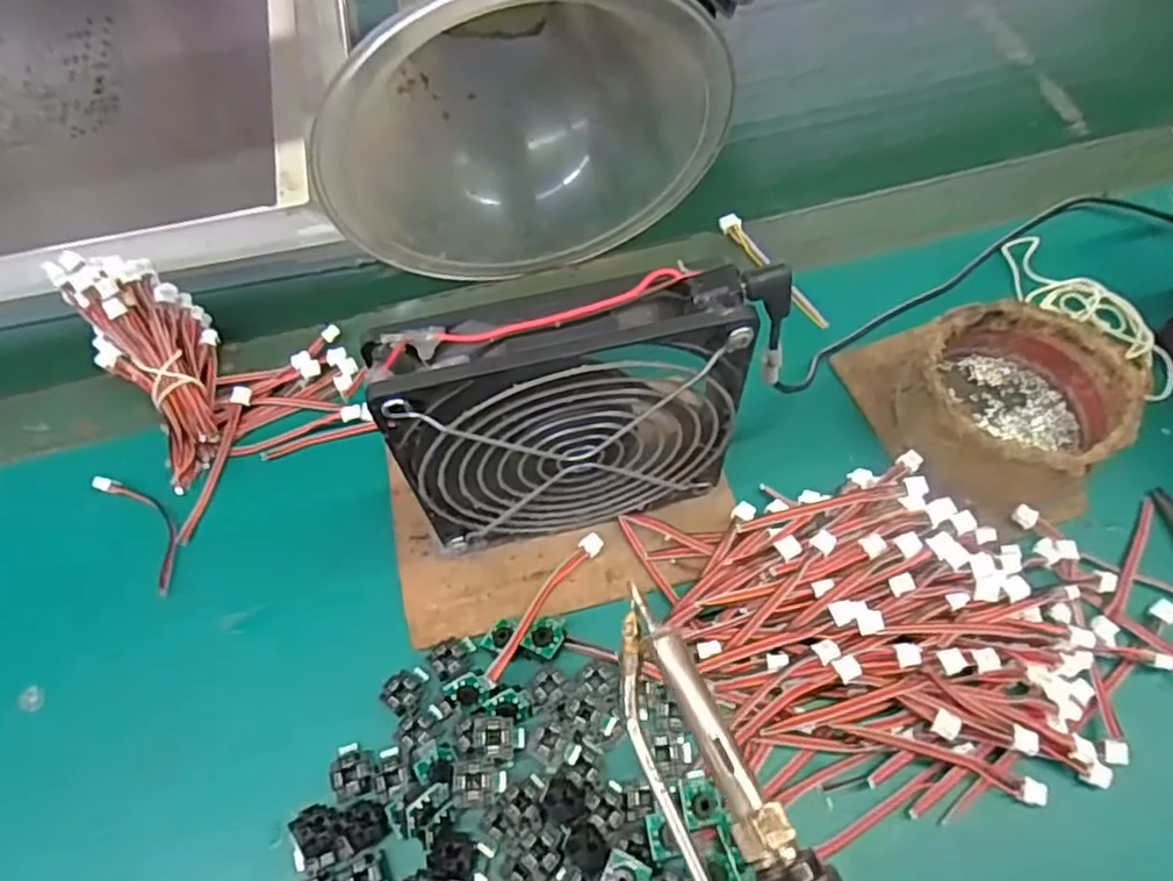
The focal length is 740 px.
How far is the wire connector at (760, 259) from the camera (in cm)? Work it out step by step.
Endpoints: (720, 217), (830, 325)
True size ≈ 8.1 cm
Size in pixels = √((830 - 720)² + (325 - 217)²) = 154 px
Distance = focal length × true size / size in pixels = 740 × 8.1 / 154 = 38.9 cm
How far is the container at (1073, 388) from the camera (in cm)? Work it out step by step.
Endpoints: (925, 350), (1140, 422)
True size ≈ 9.7 cm
Size in pixels = √((1140 - 925)² + (422 - 350)²) = 227 px
Distance = focal length × true size / size in pixels = 740 × 9.7 / 227 = 31.6 cm
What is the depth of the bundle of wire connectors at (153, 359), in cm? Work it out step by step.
Endpoints: (64, 252), (202, 469)
True size ≈ 12.1 cm
Size in pixels = √((202 - 64)² + (469 - 252)²) = 257 px
Distance = focal length × true size / size in pixels = 740 × 12.1 / 257 = 34.8 cm
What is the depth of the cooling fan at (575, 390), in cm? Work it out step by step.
Endpoints: (366, 401), (786, 315)
True size ≈ 15.5 cm
Size in pixels = √((786 - 366)² + (401 - 315)²) = 429 px
Distance = focal length × true size / size in pixels = 740 × 15.5 / 429 = 26.7 cm
